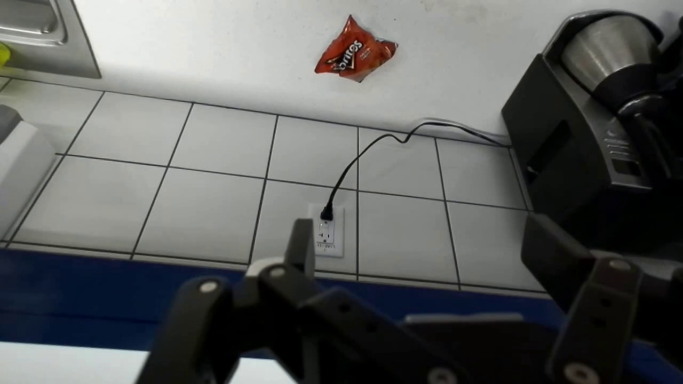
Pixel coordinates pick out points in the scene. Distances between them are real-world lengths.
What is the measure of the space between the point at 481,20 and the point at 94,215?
82.0 centimetres

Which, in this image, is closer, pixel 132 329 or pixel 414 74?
pixel 132 329

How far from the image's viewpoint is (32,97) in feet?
2.845

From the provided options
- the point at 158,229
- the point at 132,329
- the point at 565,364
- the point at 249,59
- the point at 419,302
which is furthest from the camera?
the point at 249,59

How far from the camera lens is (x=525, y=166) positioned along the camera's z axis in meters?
0.810

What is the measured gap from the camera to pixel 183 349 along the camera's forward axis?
0.272 ft

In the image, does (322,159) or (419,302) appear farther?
(322,159)

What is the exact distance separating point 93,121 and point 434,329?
0.969 meters

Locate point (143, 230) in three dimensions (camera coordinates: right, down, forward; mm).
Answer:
(-373, 79, 720)

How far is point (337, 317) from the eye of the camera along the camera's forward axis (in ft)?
0.286

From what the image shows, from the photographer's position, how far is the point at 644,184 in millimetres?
587

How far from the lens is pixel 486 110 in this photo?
0.935 meters

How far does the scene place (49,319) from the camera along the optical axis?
0.973 ft

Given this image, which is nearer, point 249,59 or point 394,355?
point 394,355

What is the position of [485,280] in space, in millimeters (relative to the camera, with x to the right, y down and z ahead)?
(280, 186, 778)

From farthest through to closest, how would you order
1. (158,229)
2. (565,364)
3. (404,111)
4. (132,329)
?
(404,111) > (158,229) > (132,329) > (565,364)

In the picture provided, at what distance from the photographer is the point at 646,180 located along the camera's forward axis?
0.593 metres

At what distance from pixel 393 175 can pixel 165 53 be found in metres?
0.564

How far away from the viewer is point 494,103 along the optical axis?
917 mm

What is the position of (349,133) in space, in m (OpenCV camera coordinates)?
(0.012, -0.134, 0.967)

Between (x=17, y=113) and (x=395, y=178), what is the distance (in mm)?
746

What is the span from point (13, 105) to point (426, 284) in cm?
95.1

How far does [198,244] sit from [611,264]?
0.706 meters
